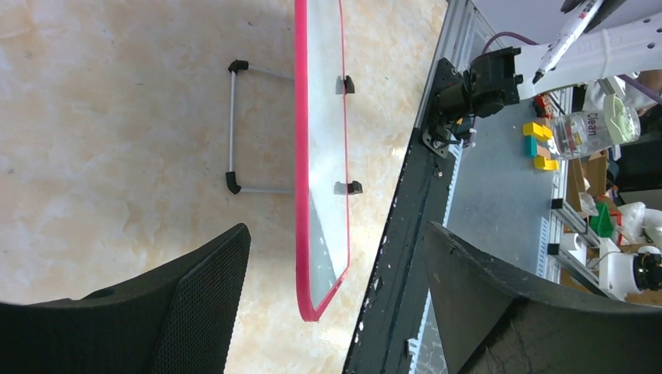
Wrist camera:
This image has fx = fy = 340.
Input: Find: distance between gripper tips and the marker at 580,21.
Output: 7.2 in.
